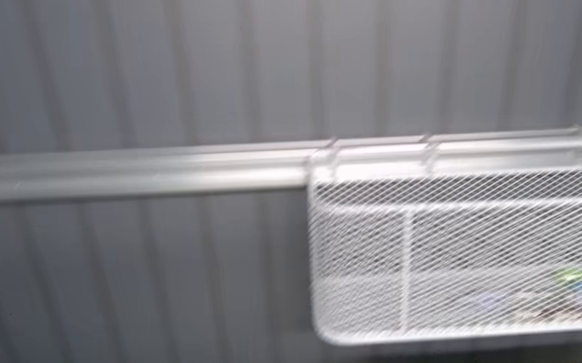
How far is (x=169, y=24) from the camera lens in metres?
0.411

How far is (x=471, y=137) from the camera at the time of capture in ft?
1.411

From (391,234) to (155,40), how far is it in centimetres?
24.3

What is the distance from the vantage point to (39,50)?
0.417 meters

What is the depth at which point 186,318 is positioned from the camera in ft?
1.624

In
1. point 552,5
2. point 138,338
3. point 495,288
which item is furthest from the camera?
point 138,338

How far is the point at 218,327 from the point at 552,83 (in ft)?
1.282

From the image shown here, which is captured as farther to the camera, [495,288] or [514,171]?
[514,171]

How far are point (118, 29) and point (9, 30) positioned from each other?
0.279 feet

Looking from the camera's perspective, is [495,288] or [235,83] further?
[235,83]

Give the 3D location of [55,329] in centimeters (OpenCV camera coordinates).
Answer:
(-24.8, 14.9, 49.8)

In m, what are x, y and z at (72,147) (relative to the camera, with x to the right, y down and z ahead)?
(-0.192, -0.025, 0.439)

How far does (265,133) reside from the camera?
1.432 feet

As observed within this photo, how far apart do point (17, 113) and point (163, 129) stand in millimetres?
121

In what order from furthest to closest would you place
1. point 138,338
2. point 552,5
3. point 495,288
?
point 138,338 → point 552,5 → point 495,288

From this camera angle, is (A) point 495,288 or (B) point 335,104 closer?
(A) point 495,288

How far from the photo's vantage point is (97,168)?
1.420 ft

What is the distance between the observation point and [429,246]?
33.4cm

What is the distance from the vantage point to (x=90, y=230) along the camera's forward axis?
0.466m

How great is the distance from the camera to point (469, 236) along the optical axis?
334 mm

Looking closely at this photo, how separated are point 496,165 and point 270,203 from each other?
0.209m

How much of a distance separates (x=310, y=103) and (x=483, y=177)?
168mm

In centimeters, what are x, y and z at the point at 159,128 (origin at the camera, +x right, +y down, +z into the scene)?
(-11.4, -4.0, 43.6)
